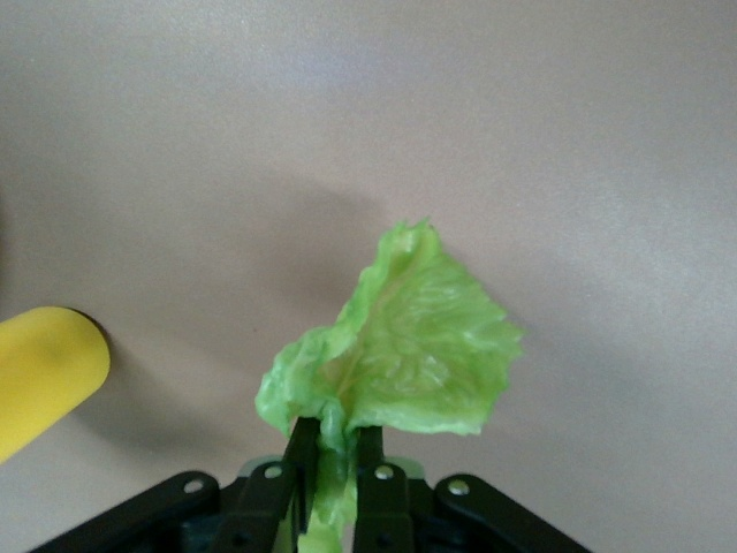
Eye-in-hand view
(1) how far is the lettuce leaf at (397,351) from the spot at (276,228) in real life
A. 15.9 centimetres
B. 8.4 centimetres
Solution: B. 8.4 centimetres
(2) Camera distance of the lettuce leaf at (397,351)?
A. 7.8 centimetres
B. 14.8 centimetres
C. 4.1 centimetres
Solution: B. 14.8 centimetres
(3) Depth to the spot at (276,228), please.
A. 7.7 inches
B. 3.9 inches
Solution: A. 7.7 inches
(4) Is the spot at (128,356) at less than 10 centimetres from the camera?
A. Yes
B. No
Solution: B. No
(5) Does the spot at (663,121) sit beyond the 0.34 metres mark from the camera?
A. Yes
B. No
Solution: B. No
